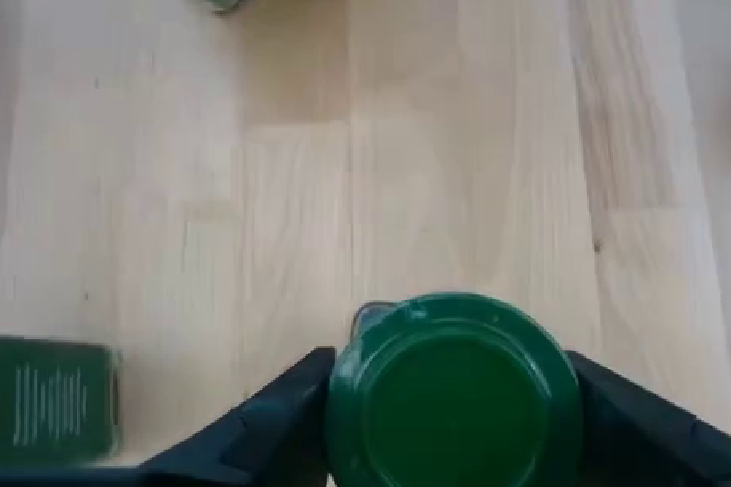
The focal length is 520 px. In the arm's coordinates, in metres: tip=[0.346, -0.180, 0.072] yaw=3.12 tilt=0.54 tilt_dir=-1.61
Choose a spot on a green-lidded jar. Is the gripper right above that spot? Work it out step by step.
Green-lidded jar: at (454, 423)
Where the gripper would land: (433, 375)
Gap right in the picture: about 0.001 m
Gap up in the picture: about -0.008 m
Picture right, in the arm's axes = (cos(yaw), sin(yaw)) = (cos(3.12), sin(3.12)) = (-1.000, 0.022)
Picture up, in the arm's axes = (-sin(yaw), cos(yaw)) = (-0.022, -1.000)
Move = gap right * picture right + gap up * picture up = 0.001 * (-1.000, 0.022) + (-0.008) * (-0.022, -1.000) = (-0.001, 0.008) m
New position = tip + move = (0.346, -0.180) + (-0.001, 0.008) = (0.345, -0.172) m
Distance to move = sqrt((-0.001)^2 + 0.008^2) = 0.008 m
Lined up (within 0.02 m)? 0.008 < 0.02, so yes
